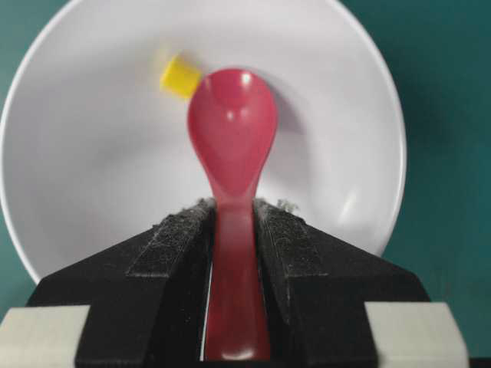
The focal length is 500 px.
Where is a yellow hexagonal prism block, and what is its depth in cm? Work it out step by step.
Location: (180, 77)
Edges: (172, 93), (189, 61)
Span in pixels = √((189 − 172)² + (93 − 61)²) = 36 px
True span ≈ 1.7 cm
Depth = focal length × true span / span in pixels = 500 × 1.7 / 36 = 23.6 cm
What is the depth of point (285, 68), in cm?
22.6
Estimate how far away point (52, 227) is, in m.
0.205
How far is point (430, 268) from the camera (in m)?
0.244
